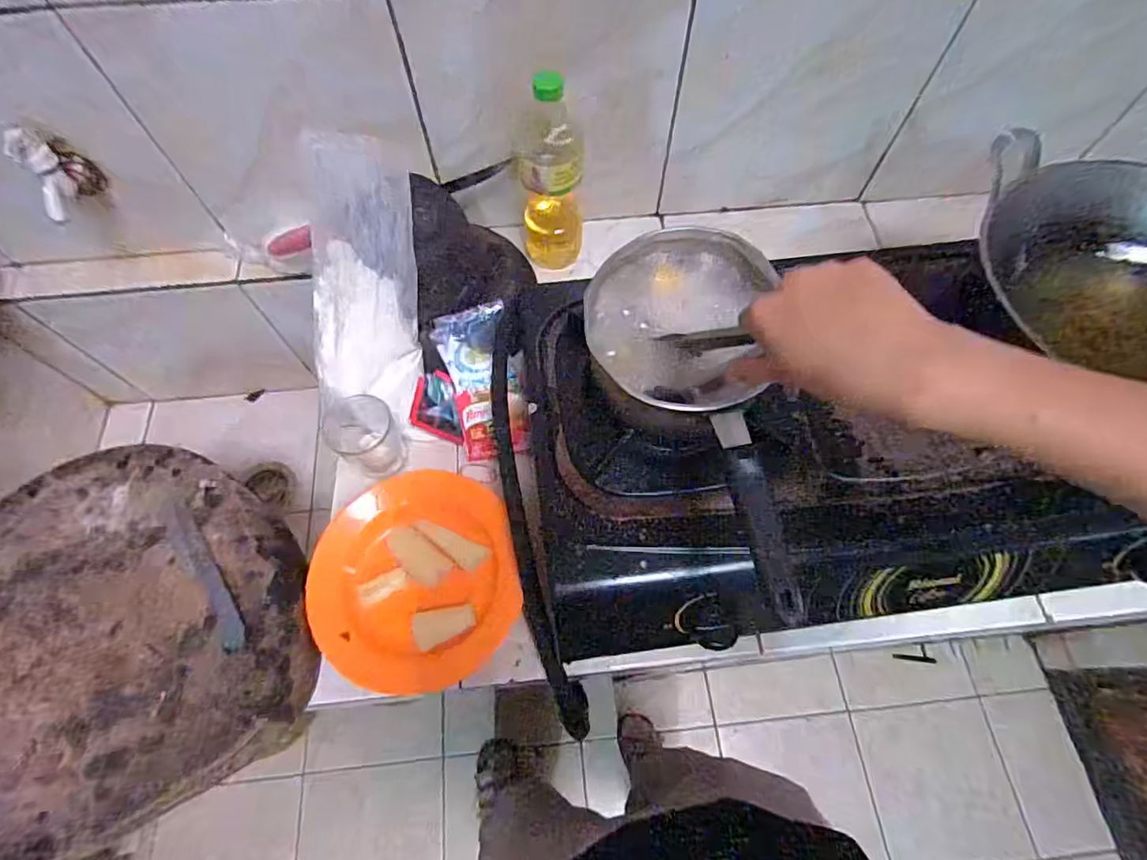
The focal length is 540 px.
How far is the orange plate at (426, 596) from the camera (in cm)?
55.6
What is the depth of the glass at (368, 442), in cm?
59.0
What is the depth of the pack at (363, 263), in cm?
55.5
